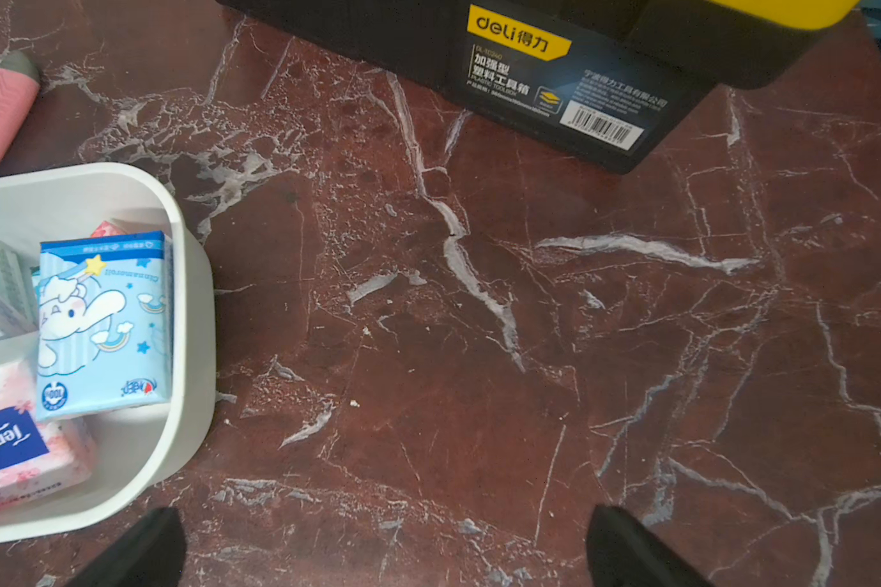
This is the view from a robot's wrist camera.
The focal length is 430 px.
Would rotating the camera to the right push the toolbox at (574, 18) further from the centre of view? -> No.
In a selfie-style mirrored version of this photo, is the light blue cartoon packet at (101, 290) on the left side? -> No.
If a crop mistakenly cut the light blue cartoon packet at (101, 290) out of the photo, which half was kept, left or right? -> Right.
